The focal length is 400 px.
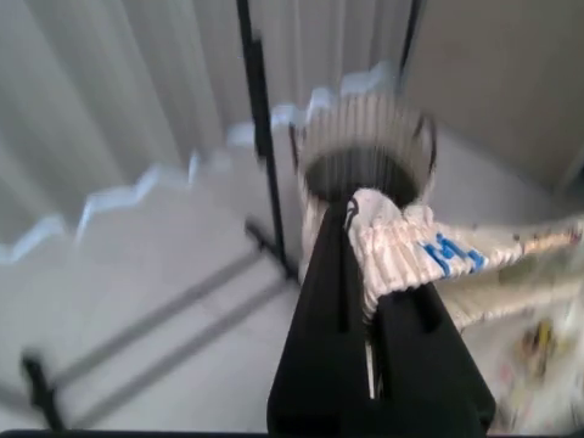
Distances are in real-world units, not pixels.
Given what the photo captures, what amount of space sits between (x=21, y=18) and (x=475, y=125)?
1.51 metres

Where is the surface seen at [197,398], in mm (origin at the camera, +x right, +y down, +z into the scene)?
(-240, 463, 1030)

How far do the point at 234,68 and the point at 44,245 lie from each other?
0.88 metres

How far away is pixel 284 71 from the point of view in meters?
1.56

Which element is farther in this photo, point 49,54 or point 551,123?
point 551,123

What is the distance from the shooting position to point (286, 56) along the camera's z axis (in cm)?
152.5

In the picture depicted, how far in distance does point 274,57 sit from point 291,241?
0.71 metres

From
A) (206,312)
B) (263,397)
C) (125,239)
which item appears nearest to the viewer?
(263,397)

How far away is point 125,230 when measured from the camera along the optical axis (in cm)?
140.1

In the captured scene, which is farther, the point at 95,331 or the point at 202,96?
the point at 202,96

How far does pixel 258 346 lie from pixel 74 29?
0.97 m

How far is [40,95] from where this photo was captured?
1125mm

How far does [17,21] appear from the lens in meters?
0.99

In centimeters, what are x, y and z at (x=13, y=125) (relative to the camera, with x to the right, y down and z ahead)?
(-75.5, -25.4, 112.8)

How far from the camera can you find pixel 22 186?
1.24 meters

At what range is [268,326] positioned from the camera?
45.04 inches

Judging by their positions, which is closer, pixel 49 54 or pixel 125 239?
pixel 49 54

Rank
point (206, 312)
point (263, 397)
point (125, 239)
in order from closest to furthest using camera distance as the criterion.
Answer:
point (263, 397) < point (206, 312) < point (125, 239)

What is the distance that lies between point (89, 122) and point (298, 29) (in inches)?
31.54

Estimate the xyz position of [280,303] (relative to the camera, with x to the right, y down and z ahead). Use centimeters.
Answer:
(-3.1, 25.4, 118.6)

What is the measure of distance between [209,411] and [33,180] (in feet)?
2.82

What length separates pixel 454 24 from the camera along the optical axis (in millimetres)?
1434

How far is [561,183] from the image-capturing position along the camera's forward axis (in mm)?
1382
